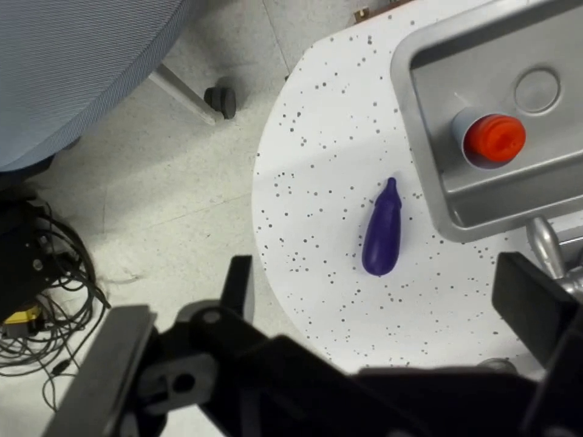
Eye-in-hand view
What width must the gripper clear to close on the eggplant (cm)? 2.8
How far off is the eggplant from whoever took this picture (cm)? 37.8
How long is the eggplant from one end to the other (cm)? 8.0
